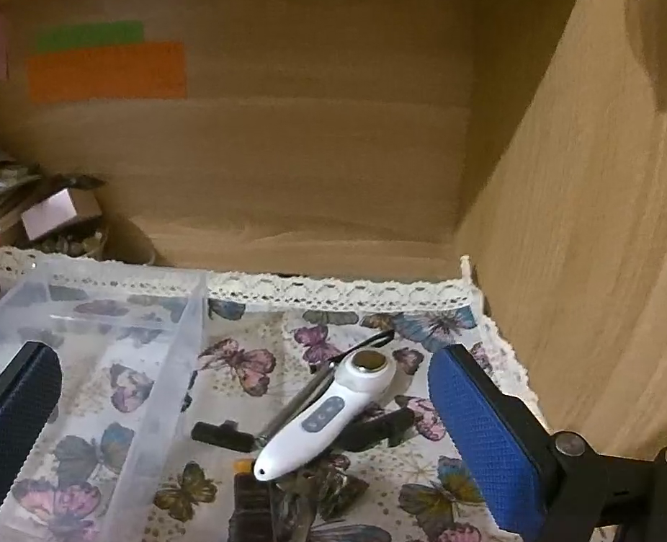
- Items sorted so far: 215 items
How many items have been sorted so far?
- 215 items
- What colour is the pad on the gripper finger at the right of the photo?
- Blue
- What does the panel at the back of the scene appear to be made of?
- It appears to be made of wood or a wood-effect board.
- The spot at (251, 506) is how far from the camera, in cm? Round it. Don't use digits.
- twenty-five centimetres
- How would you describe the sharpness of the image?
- Slightly soft and grainy
